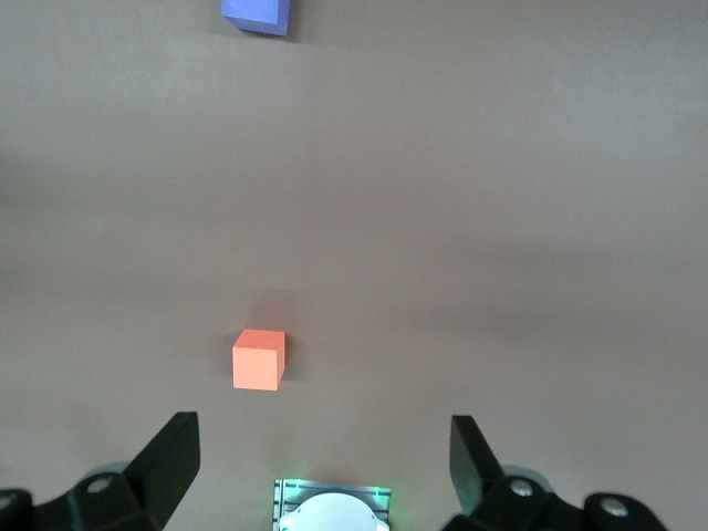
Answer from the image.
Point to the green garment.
There isn't a green garment in this view.
Locate the orange block with one point.
(258, 360)
